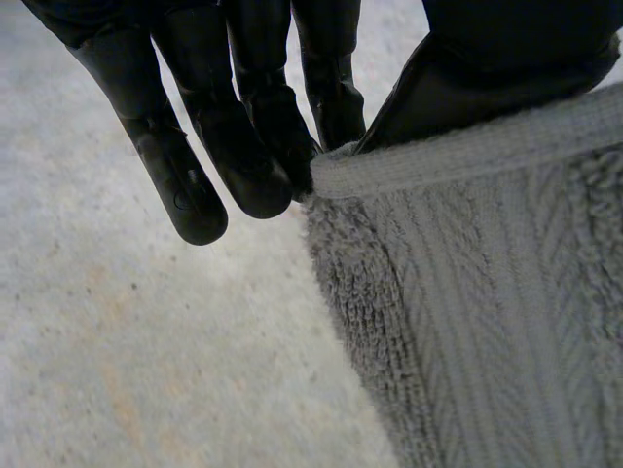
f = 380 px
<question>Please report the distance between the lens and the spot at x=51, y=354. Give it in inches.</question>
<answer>19.0</answer>
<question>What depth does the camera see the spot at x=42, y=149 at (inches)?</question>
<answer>25.0</answer>
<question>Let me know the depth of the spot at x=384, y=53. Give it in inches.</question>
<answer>32.3</answer>
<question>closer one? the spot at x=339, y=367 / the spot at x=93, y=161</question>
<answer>spot at x=339, y=367</answer>
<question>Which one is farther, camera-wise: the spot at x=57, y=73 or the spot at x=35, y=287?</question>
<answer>spot at x=57, y=73</answer>
